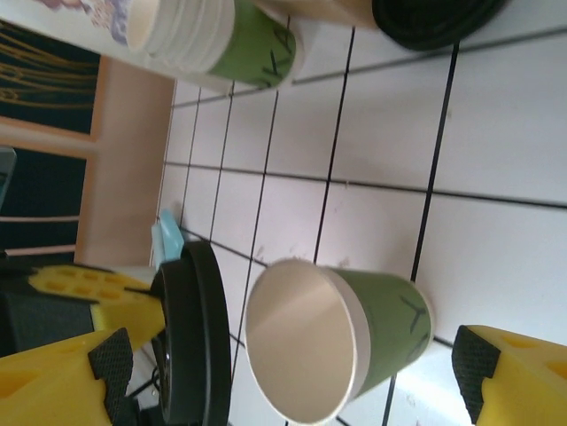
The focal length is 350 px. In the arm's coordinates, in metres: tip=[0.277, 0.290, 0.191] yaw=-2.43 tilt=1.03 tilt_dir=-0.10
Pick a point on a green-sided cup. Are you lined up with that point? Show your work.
Green-sided cup: at (381, 319)
Going straight down, the gripper lands at: (515, 310)
Offset right in the picture: about -0.042 m
Offset up in the picture: about -0.002 m
Picture right, in the arm's axes = (cos(yaw), sin(yaw)) = (cos(-2.43), sin(-2.43)) = (-0.757, -0.653)
Picture up, in the arm's axes = (-sin(yaw), cos(yaw)) = (0.653, -0.757)
Move = offset right * picture right + offset up * picture up = -0.042 * (-0.757, -0.653) + (-0.002) * (0.653, -0.757) = (0.030, 0.029) m
New position = tip + move = (0.277, 0.290) + (0.030, 0.029) = (0.307, 0.319) m
Distance to move = sqrt(0.030^2 + 0.029^2) = 0.042 m
Lined up (within 0.02 m)? 0.042 >= 0.02, so no
